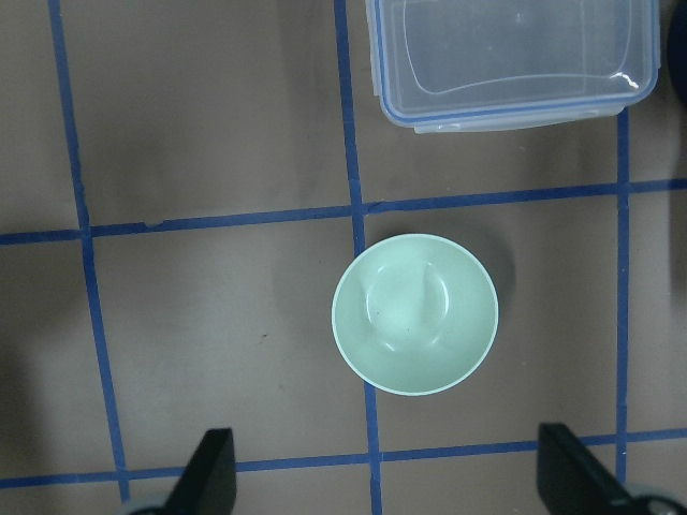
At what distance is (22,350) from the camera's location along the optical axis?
464mm

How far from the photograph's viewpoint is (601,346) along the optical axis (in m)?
0.464

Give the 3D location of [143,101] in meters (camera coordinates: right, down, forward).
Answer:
(-0.180, -0.133, 0.432)

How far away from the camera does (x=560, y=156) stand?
0.438m

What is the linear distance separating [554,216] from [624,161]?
77 millimetres

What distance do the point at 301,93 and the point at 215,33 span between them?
88mm

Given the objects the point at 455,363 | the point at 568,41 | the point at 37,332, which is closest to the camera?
the point at 568,41

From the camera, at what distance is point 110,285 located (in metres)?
0.455

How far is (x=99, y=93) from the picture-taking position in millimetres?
431

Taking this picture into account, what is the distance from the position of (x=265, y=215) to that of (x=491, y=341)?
222 mm

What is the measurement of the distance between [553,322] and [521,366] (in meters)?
0.051

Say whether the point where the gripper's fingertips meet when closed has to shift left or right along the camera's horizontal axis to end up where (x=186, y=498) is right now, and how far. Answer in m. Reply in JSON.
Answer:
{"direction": "left", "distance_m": 0.047}

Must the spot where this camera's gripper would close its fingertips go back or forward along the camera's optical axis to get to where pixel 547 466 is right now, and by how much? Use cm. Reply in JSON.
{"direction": "back", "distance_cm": 2.1}

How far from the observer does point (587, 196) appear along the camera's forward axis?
44.4 cm

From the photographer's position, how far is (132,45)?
425 millimetres

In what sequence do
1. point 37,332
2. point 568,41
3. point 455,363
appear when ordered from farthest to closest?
point 37,332 > point 455,363 > point 568,41

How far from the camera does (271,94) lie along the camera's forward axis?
43.1 cm

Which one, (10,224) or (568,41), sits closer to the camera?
(568,41)

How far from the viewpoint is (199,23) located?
42.2 centimetres

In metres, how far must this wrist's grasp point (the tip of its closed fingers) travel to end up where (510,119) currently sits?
0.274

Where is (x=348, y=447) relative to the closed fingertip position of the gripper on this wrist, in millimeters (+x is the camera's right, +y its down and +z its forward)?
(-12, 127, 320)

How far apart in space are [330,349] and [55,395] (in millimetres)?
266

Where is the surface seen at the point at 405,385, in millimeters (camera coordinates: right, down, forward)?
(47, 111, 419)

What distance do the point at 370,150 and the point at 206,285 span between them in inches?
7.61

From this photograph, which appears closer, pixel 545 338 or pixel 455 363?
pixel 455 363

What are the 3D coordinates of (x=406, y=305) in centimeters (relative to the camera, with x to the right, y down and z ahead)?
(5.1, 4.7, 45.3)
